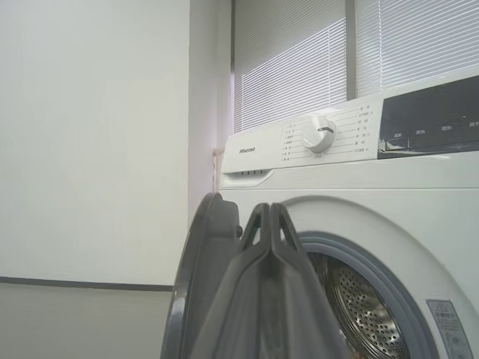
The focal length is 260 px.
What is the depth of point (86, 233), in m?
1.551
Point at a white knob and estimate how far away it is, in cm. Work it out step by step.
Position in the image: (317, 135)
Edges: (308, 148), (327, 119)
Apparent size = √((327 - 308)² + (148 - 119)²) = 35 px
Physical size ≈ 5.9 cm
Depth = focal length × physical size / apparent size = 260 × 5.9 / 35 = 43.8 cm
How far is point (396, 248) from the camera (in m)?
0.325
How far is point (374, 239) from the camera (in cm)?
34.7
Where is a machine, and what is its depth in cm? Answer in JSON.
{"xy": [433, 178], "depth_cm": 29.5}
